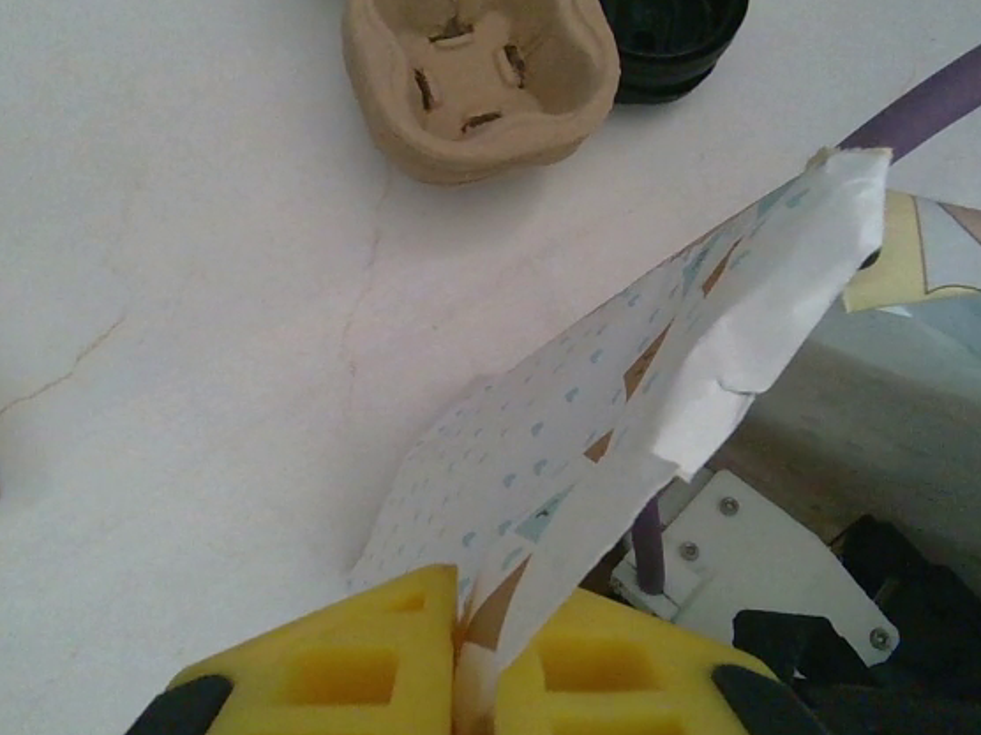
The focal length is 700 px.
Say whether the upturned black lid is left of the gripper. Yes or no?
no
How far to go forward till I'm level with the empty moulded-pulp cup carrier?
roughly 28.5 centimetres
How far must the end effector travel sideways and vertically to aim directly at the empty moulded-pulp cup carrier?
right 0.5 centimetres, then up 5.7 centimetres
